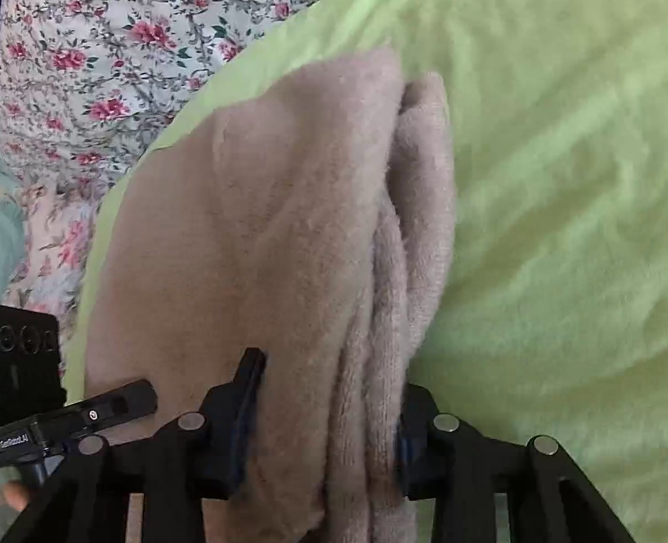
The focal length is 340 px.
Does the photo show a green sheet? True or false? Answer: true
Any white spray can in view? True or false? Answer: false
